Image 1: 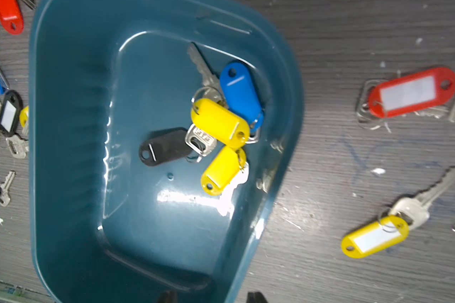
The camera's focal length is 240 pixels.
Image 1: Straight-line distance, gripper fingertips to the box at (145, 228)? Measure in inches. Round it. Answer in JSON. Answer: {"result_in": 6}
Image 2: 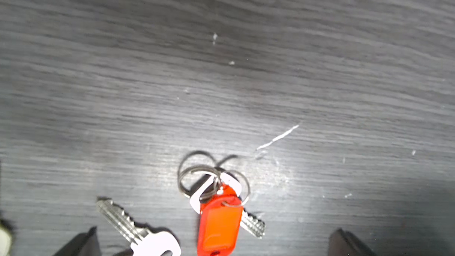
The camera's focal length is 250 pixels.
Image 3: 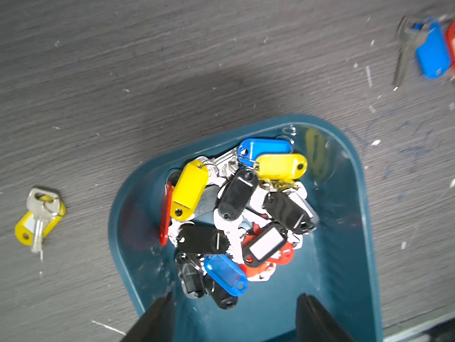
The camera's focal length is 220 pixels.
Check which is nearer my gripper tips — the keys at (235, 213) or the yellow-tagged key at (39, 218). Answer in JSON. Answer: {"result": "keys"}
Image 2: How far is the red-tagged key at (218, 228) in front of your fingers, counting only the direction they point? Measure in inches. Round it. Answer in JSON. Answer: {"result_in": 1}
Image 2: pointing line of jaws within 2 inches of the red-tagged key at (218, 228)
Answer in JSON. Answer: {"result": true}
